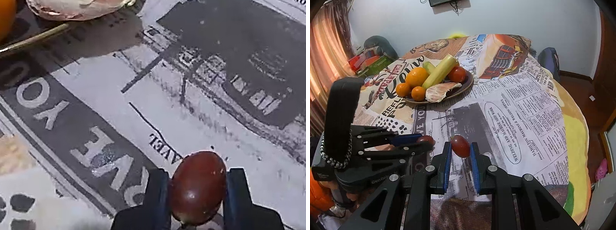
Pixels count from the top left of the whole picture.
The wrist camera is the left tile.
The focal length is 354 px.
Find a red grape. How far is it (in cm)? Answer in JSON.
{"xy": [198, 185], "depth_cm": 11.4}
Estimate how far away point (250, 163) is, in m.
0.140
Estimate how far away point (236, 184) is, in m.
0.109
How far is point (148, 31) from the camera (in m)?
0.169
